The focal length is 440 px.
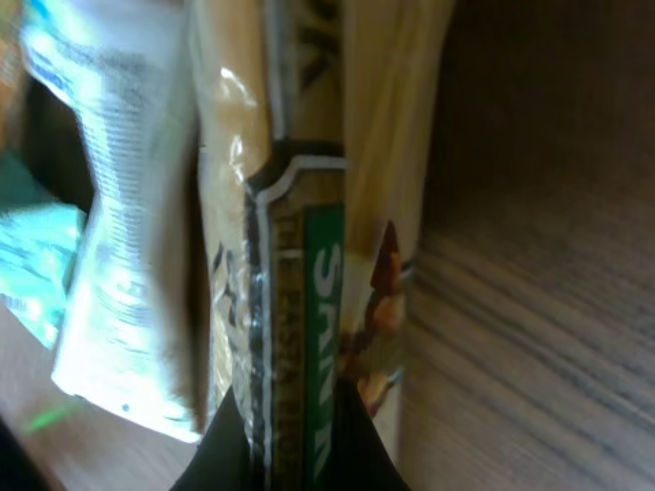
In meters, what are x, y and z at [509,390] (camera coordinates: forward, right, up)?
(0.118, 0.046, -0.037)

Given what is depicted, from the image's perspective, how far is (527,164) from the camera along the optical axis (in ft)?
0.342

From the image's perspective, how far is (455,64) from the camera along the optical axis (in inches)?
4.25

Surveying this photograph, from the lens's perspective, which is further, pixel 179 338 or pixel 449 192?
pixel 179 338

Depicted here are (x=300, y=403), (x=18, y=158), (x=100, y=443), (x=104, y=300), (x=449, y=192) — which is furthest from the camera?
(x=100, y=443)

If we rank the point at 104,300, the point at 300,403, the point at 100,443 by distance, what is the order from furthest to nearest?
the point at 100,443 → the point at 104,300 → the point at 300,403

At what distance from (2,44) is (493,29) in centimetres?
18.5

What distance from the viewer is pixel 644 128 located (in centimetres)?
9.2

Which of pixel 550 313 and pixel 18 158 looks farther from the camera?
pixel 18 158

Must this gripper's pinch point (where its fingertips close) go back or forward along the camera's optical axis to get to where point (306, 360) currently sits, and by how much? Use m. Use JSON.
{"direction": "back", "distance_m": 0.035}

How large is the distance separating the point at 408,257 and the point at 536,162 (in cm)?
3.7

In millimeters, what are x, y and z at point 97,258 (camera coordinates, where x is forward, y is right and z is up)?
(141, -76, -4)

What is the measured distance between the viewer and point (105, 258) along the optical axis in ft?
0.445

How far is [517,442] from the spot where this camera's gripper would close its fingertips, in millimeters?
65

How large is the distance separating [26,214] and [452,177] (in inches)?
6.89

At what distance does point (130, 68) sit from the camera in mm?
108

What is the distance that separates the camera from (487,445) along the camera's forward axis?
124 mm

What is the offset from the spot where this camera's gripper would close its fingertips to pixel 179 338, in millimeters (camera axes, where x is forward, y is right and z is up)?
(68, -47, -1)

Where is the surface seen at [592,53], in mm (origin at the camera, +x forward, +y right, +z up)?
(94, 54, 39)

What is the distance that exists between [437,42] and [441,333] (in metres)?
0.074

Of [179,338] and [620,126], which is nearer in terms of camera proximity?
[620,126]

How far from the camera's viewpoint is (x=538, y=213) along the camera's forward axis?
10.5 centimetres

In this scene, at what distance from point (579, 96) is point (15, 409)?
444 millimetres

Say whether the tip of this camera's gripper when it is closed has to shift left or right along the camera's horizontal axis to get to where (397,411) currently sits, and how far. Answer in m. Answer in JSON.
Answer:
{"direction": "right", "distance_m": 0.030}

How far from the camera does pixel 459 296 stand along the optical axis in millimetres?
120

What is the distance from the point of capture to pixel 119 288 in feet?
0.454

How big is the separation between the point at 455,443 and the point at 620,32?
10.8cm
